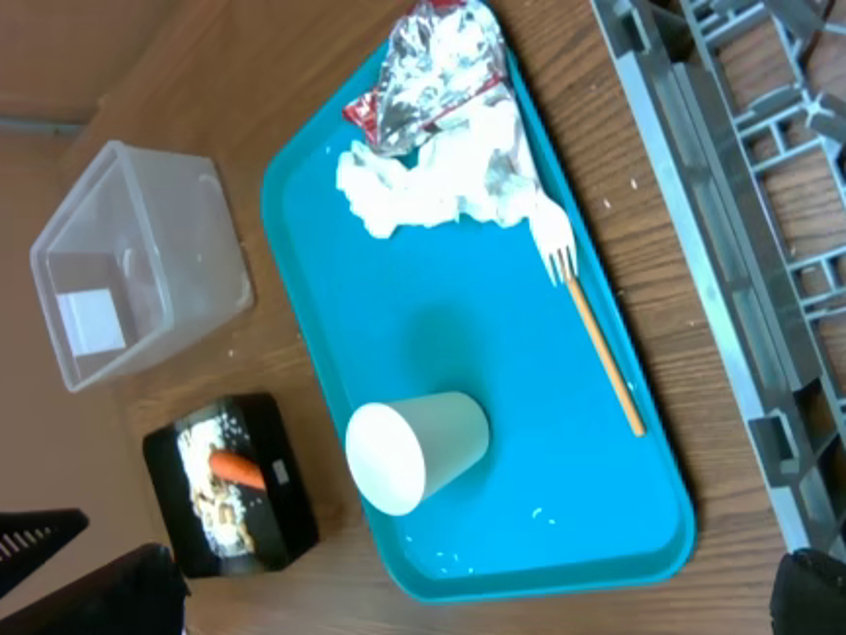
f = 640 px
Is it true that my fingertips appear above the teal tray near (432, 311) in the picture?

no

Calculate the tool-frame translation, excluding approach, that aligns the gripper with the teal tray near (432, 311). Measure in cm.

left: 4 cm; down: 11 cm

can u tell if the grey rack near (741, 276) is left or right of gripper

right

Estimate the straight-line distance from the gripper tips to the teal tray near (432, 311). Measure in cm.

roughly 40 cm

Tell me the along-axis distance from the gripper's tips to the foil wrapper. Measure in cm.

roughly 39 cm

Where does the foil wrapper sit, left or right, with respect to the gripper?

left

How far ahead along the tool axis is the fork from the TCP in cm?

roughly 32 cm

